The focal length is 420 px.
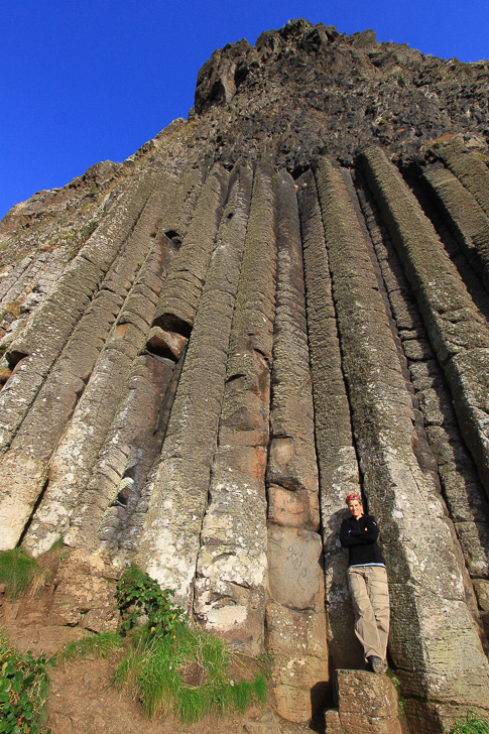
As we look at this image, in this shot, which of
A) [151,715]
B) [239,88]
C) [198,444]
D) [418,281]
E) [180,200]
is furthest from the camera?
[239,88]

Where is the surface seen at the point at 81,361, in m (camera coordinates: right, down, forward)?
(-2.46, -0.08, 6.27)

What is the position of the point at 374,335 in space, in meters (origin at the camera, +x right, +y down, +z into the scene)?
(1.85, -0.45, 5.96)

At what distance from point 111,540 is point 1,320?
7727 millimetres

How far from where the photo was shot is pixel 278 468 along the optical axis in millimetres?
5019

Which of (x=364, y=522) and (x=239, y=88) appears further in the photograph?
(x=239, y=88)

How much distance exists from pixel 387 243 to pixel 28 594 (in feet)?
26.0

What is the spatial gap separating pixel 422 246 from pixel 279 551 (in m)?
5.47

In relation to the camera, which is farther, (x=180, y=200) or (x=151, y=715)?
(x=180, y=200)

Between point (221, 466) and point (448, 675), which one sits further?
point (221, 466)

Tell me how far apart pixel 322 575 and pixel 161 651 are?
1.78 meters

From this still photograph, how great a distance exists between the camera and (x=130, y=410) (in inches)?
218

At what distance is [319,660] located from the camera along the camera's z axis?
393 centimetres

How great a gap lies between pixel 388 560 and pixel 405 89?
505 inches

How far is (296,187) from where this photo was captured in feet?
34.8

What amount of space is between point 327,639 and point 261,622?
0.66 metres

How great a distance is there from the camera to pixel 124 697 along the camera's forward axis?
122 inches

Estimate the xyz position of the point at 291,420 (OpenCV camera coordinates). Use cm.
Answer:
(61, 69, 537)

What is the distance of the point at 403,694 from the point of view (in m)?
3.57

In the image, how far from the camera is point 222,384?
5841mm

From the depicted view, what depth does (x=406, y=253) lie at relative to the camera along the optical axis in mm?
7214

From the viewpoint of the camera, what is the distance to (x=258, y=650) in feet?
12.8

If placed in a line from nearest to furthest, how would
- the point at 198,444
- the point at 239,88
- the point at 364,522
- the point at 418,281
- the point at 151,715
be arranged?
the point at 151,715 < the point at 364,522 < the point at 198,444 < the point at 418,281 < the point at 239,88
